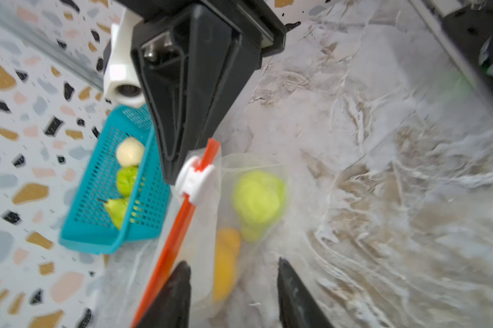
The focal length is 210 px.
In the plane normal to the approach direction, the tool must move to align with the white slider located at (195,180) by 0.7 in left and 1.2 in up.
Moving straight along its axis, the tool tip reaches the level of the white slider located at (195,180) after 0.9 in.
